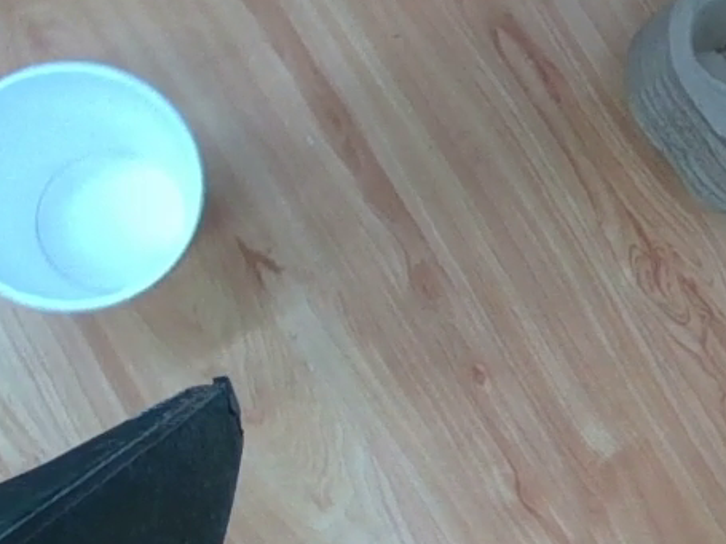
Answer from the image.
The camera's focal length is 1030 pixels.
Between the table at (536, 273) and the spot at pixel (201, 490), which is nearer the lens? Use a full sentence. The spot at pixel (201, 490) and the table at (536, 273) differ in depth, and the closer of them is the spot at pixel (201, 490).
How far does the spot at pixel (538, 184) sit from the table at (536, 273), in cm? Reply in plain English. Straight-line distance, the table at (536, 273) to the spot at pixel (538, 184): 4.3 cm.
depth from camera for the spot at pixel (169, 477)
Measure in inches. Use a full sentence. The spot at pixel (169, 477) appears at a camera distance of 5.0 in.
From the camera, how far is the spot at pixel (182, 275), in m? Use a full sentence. The spot at pixel (182, 275) lies at roughly 0.475 m from the camera.
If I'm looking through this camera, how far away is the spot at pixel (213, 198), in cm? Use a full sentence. The camera is separated from the spot at pixel (213, 198) by 48.0 cm.
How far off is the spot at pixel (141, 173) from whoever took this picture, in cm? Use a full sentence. The spot at pixel (141, 173) sits 47.3 cm from the camera.
